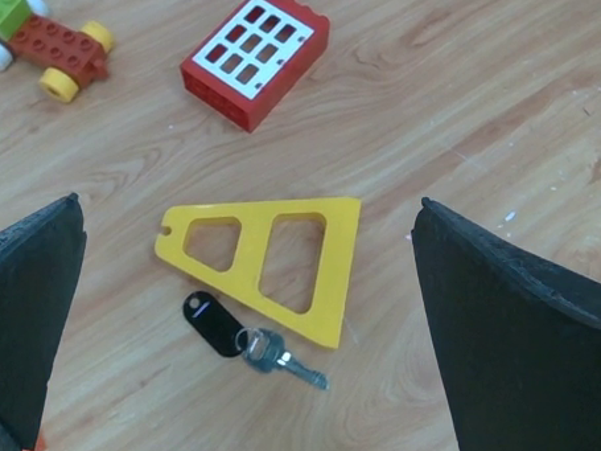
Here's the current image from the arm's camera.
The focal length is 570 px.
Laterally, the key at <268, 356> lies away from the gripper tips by one centimetre to the right.
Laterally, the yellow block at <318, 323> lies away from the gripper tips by four centimetres to the right.
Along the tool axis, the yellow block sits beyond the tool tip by five centimetres.
